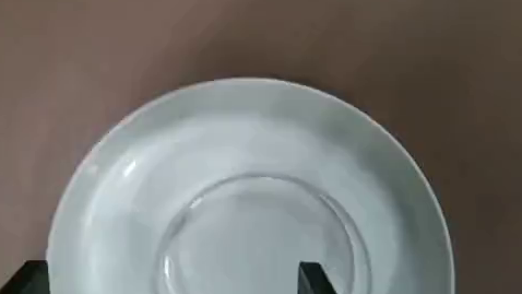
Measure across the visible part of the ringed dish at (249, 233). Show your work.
True size ≈ 18.1 cm
Edges: (50, 232), (447, 232)
Size in the image = 447 − 50 = 397 px
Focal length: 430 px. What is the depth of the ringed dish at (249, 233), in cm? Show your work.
Depth = focal length × true size ÷ size in the image = 430 × 18.1 ÷ 397 = 19.6 cm
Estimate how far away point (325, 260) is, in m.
0.201
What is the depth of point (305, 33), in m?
0.205
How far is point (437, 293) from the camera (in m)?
0.191
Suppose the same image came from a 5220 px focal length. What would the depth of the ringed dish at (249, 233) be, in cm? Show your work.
Depth = focal length × true size ÷ size in the image = 5220 × 18.1 ÷ 397 = 238.0 cm
